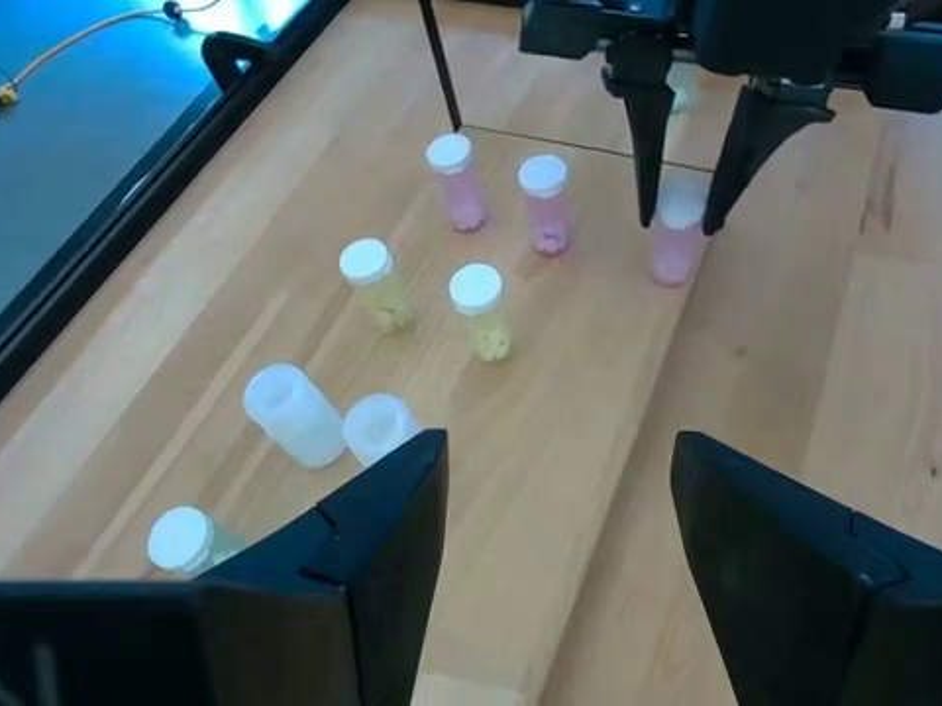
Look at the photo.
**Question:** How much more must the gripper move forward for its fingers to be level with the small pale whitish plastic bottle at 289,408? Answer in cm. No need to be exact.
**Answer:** 18 cm

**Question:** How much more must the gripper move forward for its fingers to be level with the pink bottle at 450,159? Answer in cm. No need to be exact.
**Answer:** 29 cm

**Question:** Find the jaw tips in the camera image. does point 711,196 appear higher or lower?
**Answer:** higher

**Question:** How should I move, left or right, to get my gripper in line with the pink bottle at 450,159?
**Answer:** left

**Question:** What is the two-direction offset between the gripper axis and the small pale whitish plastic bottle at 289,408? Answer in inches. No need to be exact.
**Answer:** 4 in left, then 3 in down

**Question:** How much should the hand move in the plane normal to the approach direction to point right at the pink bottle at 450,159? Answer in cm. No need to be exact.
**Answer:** 4 cm left, then 4 cm up

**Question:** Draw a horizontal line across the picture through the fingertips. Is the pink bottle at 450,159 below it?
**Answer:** no

